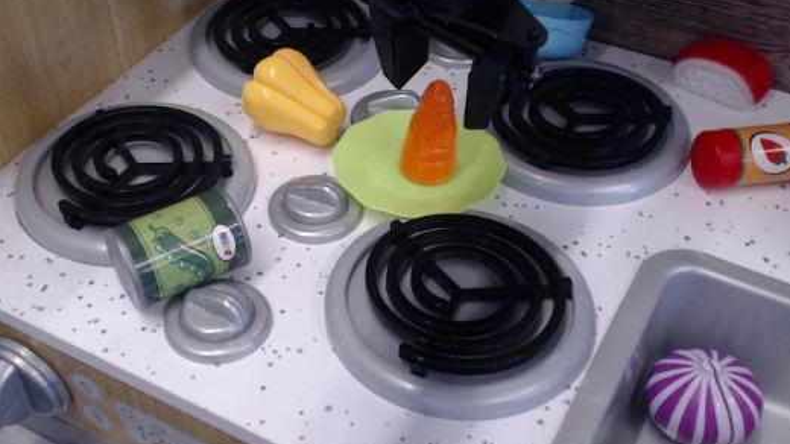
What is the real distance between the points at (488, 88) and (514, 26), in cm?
3.2
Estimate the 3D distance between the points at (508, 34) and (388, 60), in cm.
8.0
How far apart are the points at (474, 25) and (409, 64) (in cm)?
7.6
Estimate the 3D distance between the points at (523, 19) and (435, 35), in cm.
4.9
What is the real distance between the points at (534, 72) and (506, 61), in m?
0.013
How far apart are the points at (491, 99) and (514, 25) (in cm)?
3.9
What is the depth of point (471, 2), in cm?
41.1
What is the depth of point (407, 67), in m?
0.481
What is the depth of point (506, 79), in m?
0.429
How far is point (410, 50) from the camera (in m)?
0.474
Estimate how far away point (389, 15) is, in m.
0.439
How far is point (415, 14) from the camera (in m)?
0.440
